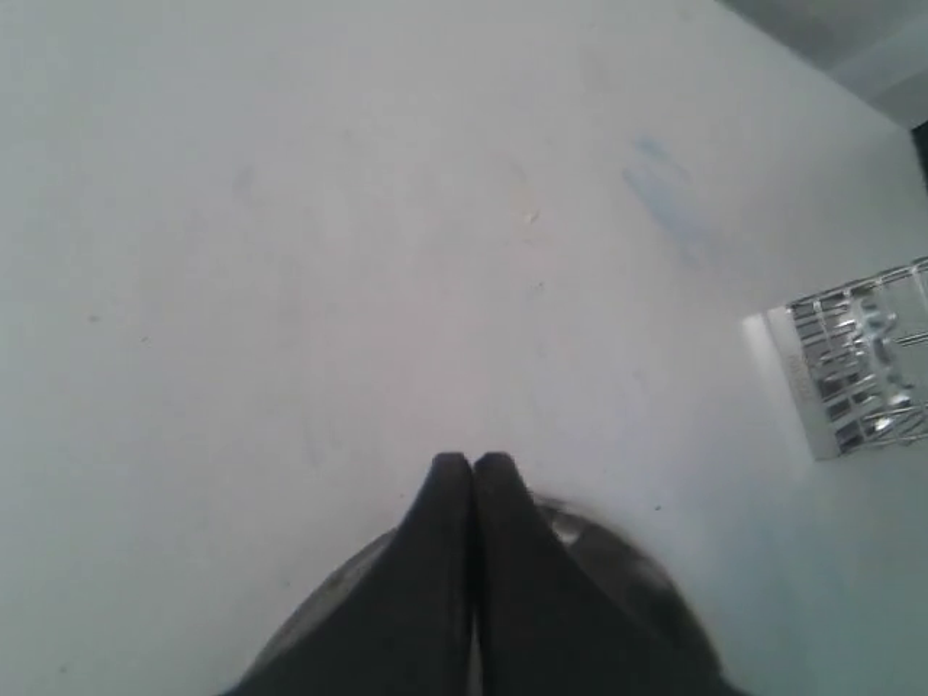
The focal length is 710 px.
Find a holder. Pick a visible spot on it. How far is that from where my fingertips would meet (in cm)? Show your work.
Where the fingertips would meet: at (476, 529), depth ≈ 12.0 cm
Holder: at (856, 363), depth ≈ 49.6 cm
Forward = object depth - fingertip depth = 49.6 - 12.0 = 37.6 cm
Right of the fingertips ≈ 26.8 cm
Down from the fingertips ≈ -1.8 cm
Total distance = √(forward² + right² + down²) = √(37.6² + 26.8² + (-1.8)²) = 46.2 cm
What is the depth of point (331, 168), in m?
0.28
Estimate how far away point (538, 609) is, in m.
0.07
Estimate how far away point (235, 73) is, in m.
0.27
